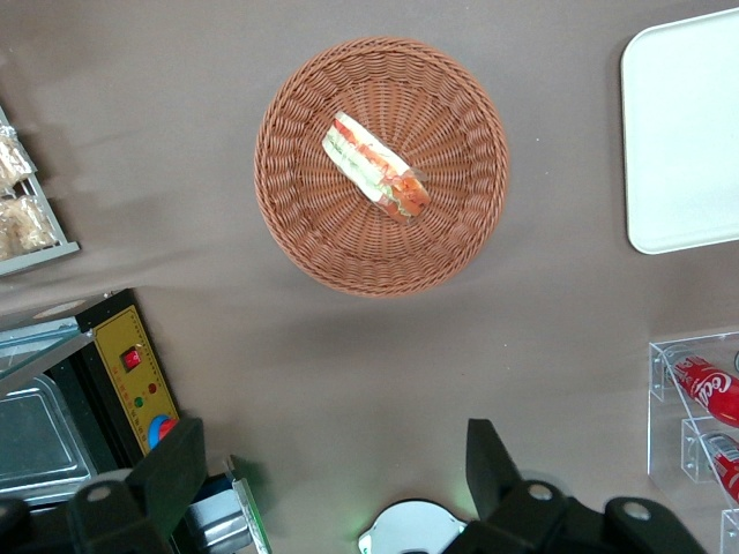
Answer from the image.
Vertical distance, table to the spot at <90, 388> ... 13.5 centimeters
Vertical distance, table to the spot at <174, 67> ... 0.0 centimeters
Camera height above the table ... 58.4 centimeters
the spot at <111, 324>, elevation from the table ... 7.4 centimeters
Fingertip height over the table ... 44.3 centimeters
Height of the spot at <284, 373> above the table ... 0.0 centimeters
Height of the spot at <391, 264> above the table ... 1.8 centimeters
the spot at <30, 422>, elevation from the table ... 14.4 centimeters
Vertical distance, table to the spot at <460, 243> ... 3.8 centimeters
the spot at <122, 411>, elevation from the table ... 11.6 centimeters
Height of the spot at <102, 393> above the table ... 13.3 centimeters
